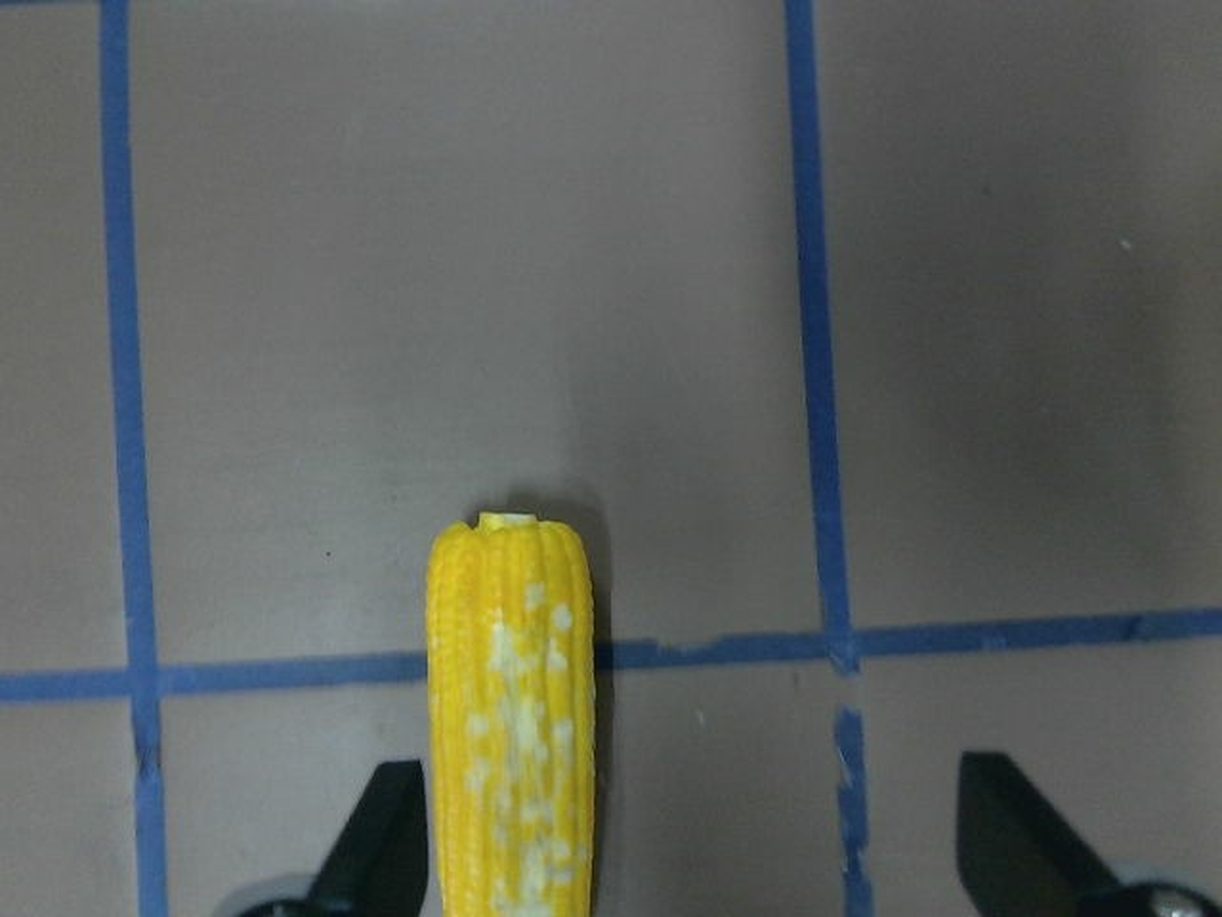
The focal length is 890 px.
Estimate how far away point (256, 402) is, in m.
0.30
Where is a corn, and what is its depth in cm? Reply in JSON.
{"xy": [510, 639], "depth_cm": 25.4}
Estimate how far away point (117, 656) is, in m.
0.30
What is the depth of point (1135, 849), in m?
0.30
